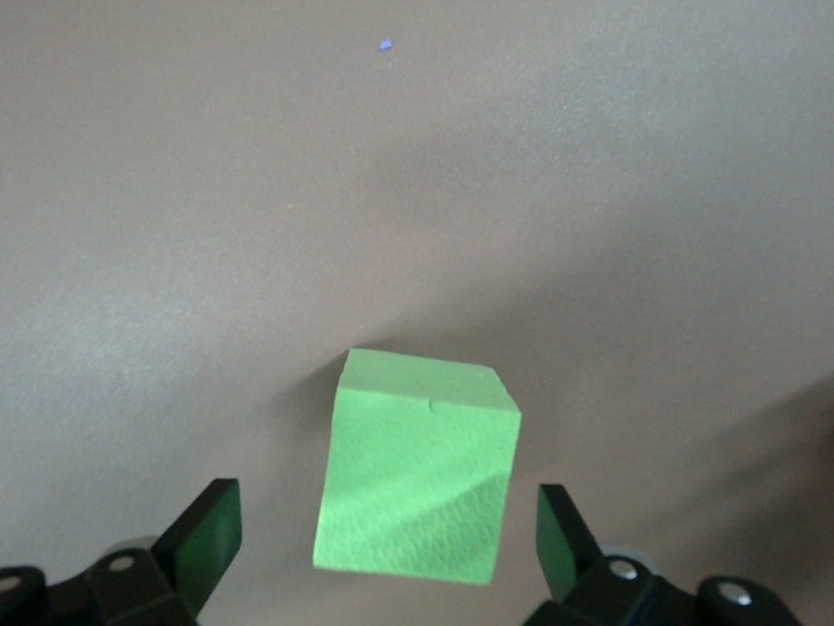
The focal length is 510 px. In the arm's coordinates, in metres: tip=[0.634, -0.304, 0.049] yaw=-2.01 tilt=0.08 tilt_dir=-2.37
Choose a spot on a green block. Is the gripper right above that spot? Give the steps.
Green block: at (415, 462)
Where the gripper would land: (389, 509)
Error right in the picture ≈ 0.008 m
Error up in the picture ≈ 0.023 m
Picture right, in the arm's axes = (cos(yaw), sin(yaw)) = (cos(-2.01), sin(-2.01)) = (-0.425, -0.905)
Picture up, in the arm's axes = (-sin(yaw), cos(yaw)) = (0.905, -0.425)
Move = error right * picture right + error up * picture up = 0.008 * (-0.425, -0.905) + 0.023 * (0.905, -0.425) = (0.017, -0.017) m
New position = tip + move = (0.634, -0.304) + (0.017, -0.017) = (0.651, -0.321) m
Distance to move = sqrt(0.017^2 + (-0.017)^2) = 0.024 m
Lined up (within 0.02 m)? 0.024 >= 0.02, so no
